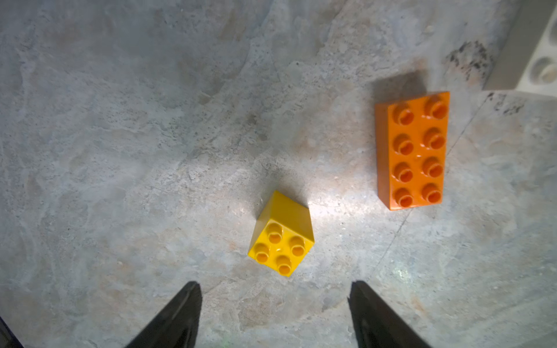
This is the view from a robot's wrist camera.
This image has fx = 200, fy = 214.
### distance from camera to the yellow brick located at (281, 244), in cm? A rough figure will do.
12

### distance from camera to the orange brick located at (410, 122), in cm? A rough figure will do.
11

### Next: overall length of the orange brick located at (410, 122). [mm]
63

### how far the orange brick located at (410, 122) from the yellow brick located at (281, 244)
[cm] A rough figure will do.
10

